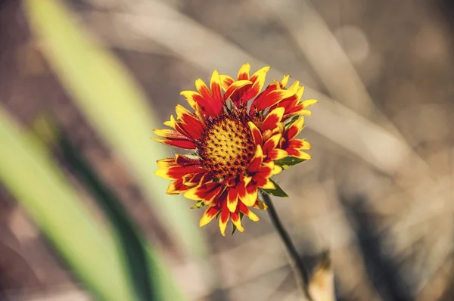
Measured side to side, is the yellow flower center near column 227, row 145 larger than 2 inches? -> nope
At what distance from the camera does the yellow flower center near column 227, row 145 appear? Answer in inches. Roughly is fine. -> 9 inches
